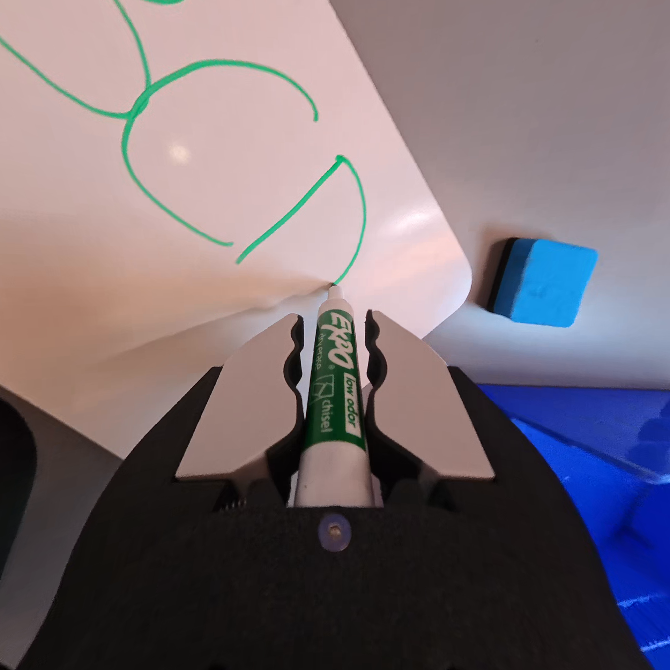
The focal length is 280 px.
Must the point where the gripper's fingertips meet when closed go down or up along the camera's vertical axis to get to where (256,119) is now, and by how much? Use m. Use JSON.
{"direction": "up", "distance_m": 0.090}

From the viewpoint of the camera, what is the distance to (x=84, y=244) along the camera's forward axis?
0.127 metres

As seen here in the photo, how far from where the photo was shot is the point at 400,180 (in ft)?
0.491

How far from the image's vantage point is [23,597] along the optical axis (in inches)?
6.87

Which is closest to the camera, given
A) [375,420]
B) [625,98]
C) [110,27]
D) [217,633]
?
[217,633]

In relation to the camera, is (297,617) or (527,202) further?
(527,202)

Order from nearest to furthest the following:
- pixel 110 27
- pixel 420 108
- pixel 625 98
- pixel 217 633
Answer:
pixel 217 633 < pixel 110 27 < pixel 420 108 < pixel 625 98

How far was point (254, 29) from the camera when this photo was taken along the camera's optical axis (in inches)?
4.65

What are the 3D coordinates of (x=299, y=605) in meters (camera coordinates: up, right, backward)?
(-0.040, -0.005, -0.041)

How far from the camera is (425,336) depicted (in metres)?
0.183

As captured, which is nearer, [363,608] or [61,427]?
[363,608]

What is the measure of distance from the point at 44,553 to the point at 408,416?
24.2cm

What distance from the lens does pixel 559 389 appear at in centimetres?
21.8

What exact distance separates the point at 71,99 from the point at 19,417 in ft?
0.491

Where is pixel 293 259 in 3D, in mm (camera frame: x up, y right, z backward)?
(40, -22, -150)

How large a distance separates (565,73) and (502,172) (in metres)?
0.057

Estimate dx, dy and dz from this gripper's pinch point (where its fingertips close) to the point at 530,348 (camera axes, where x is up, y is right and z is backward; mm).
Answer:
(-18, 144, -62)

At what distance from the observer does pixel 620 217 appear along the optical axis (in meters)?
0.189

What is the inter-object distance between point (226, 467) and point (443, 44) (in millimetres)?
200

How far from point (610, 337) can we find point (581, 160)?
13.6cm

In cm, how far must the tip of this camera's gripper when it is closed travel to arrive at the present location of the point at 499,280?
11.8

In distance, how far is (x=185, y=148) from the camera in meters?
0.125

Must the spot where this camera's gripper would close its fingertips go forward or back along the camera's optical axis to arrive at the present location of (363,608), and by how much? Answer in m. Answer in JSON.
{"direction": "back", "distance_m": 0.103}

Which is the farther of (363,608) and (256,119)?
(256,119)

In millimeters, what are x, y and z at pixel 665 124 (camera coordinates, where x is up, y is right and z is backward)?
(131, 206, -176)

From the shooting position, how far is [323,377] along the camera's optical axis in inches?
3.44
